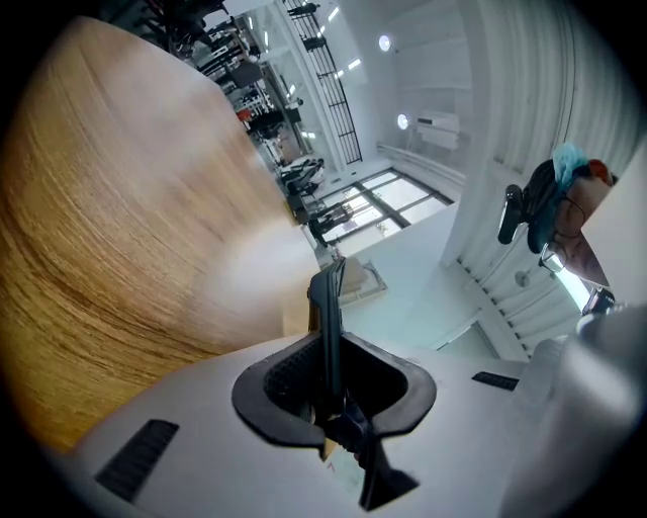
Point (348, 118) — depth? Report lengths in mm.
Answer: Close to 4706 mm.
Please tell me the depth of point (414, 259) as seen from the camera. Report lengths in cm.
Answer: Roughly 285.6 cm.
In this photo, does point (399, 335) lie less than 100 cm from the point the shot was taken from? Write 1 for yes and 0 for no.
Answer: 0
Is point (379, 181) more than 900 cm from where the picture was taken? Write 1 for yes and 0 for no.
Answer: 0
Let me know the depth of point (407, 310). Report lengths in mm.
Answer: 2394 mm from the camera.
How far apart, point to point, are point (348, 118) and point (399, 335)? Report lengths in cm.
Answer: Just about 711.7 cm.
